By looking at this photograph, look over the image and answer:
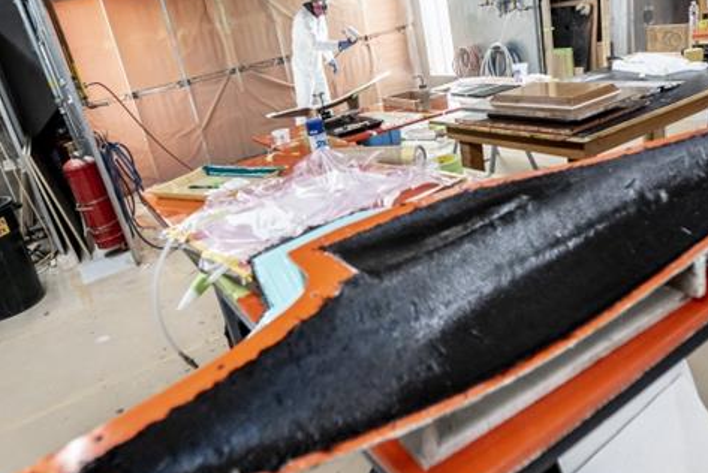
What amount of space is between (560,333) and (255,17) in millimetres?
6938

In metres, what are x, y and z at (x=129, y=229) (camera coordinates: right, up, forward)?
(-1.68, 0.06, 4.14)

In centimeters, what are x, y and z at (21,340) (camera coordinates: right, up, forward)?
(-194, -61, 331)

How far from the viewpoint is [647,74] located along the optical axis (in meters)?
2.48

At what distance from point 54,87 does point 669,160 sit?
159 inches

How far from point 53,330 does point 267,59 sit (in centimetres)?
469

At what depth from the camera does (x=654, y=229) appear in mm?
940

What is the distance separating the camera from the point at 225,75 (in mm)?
6802

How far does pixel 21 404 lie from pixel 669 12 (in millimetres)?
6476

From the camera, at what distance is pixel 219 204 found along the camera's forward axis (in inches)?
71.4

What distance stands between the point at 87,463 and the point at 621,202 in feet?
3.29

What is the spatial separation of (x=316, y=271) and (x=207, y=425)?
1.32 ft

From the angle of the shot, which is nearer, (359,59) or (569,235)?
(569,235)

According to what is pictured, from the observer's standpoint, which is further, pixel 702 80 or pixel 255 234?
pixel 702 80

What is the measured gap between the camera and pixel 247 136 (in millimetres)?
7187

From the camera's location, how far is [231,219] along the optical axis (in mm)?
1609

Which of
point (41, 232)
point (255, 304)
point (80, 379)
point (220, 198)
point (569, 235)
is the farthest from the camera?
point (41, 232)

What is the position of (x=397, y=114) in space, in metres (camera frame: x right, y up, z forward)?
(0.31, 0.82, 3.44)

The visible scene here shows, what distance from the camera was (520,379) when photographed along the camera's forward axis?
809mm

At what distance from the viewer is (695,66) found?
2.50m

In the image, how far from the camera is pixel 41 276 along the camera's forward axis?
4.27m

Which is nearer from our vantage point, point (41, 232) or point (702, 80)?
point (702, 80)

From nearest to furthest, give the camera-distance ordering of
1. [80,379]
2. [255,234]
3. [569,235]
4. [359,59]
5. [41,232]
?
[569,235] → [255,234] → [80,379] → [41,232] → [359,59]
